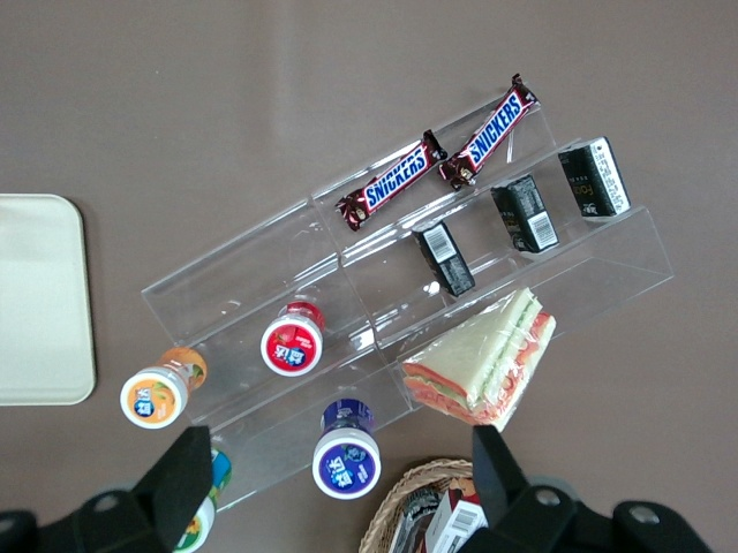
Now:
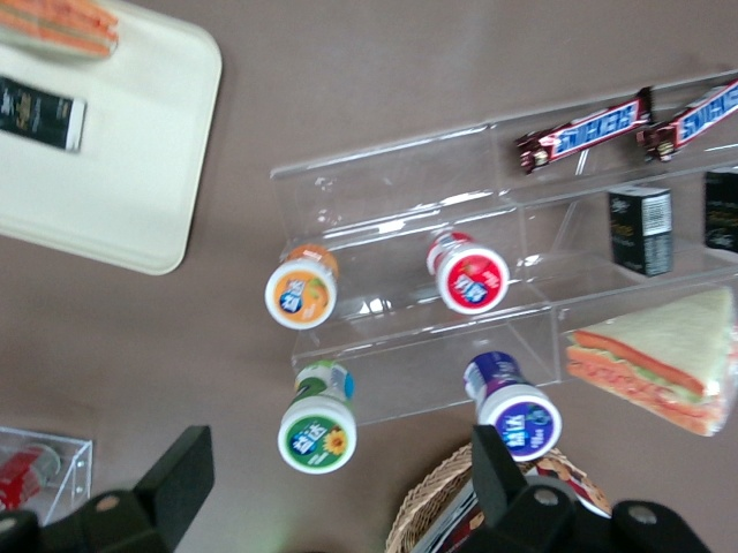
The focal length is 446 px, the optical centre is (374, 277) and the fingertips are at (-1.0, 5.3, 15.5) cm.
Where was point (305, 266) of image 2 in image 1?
[146, 374]
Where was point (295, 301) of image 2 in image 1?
[147, 405]
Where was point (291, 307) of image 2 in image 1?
[145, 411]
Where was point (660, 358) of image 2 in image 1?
[445, 375]
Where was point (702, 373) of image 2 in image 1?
[468, 381]
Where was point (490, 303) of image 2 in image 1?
[311, 362]
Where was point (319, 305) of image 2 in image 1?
[169, 404]
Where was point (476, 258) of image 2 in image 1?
[285, 328]
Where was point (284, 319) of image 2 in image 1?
[143, 423]
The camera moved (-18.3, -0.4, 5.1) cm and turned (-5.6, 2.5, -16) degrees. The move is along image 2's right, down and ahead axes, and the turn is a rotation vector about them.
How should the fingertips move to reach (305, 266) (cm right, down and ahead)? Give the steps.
Same point in image 1: (146, 374)
Lens distortion: small
Without the rotation = (146, 374) rotated by (5.6, -2.5, 16) degrees = (111, 262)
Disparity in x = 111 - 305 = -194 px
Pixels from centre = 111 - 374 = -263 px
Depth = (focal length * move right - pixels from centre * move ahead) / disparity = (446 * (-18.3) - (-263) * 5.1) / (-194) = (-8161.8 - (-1341.3)) / (-194) = -6820.5 / (-194) = 35.2 cm
Right of the camera = (x - centre x) * depth / focal length = (305 - 374) * 35.2 / 446 = -5.4 cm
Down from the camera = (y - centre y) * depth / focal length = (266 - 277) * 35.2 / 446 = -0.9 cm
Offset = (right, down, depth) - fingertips = (-5.4, -0.9, 35.2) - (-1.0, 5.3, 15.5) = (-4.4, -6.2, 19.7) cm
Is that point where the fingertips would close? no
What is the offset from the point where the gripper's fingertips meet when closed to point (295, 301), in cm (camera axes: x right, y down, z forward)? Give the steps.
Same point in image 1: (147, 405)
Lens distortion: small
Without the rotation = (147, 405) rotated by (5.6, -2.5, 16) degrees = (105, 292)
Disparity in x = 105 - 295 = -190 px
Pixels from centre = 105 - 374 = -269 px
Depth = (focal length * move right - pixels from centre * move ahead) / disparity = (446 * (-18.3) - (-269) * 5.1) / (-190) = (-8161.8 - (-1371.9)) / (-190) = -6789.9 / (-190) = 35.7 cm
Right of the camera = (x - centre x) * depth / focal length = (295 - 374) * 35.7 / 446 = -6.3 cm
Down from the camera = (y - centre y) * depth / focal length = (301 - 277) * 35.7 / 446 = 1.9 cm
Offset = (right, down, depth) - fingertips = (-6.3, 1.9, 35.7) - (-1.0, 5.3, 15.5) = (-5.3, -3.4, 20.2) cm
Is that point where the fingertips would close? no
